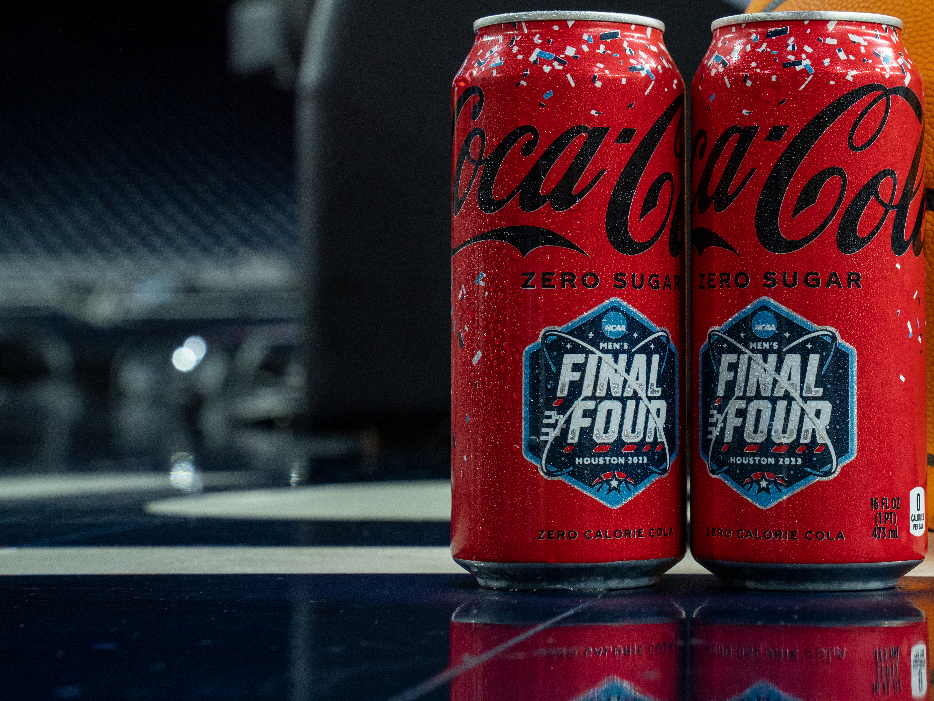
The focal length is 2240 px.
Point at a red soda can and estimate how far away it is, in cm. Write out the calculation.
Location: (808, 301)
Opposite edges: (808, 12), (808, 586)
Size in pixels = 586 - 12 = 574 px
Real size ≈ 15.7 cm
Distance from the camera = focal length * real size / size in pixels = 2240 * 15.7 / 574 = 61.3 cm
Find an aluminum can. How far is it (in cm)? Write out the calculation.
Location: (565, 301)
Opposite edges: (565, 586), (570, 12)
Size in pixels = sqrt((570 - 565)^2 + (586 - 12)^2) = 574 px
Real size ≈ 15.7 cm
Distance from the camera = focal length * real size / size in pixels = 2240 * 15.7 / 574 = 61.3 cm
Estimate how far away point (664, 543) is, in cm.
61.6
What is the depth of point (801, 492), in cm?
60.2
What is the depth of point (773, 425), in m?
0.61
